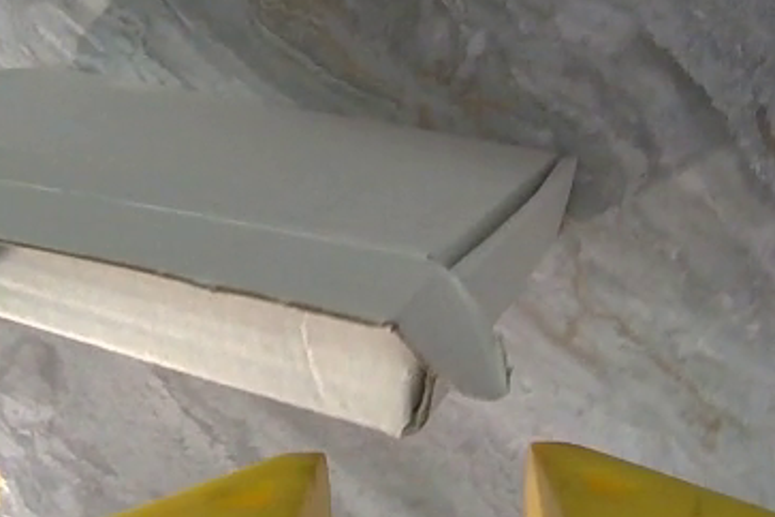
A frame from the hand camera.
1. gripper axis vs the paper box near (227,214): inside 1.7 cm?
no
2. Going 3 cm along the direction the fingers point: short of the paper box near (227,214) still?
yes
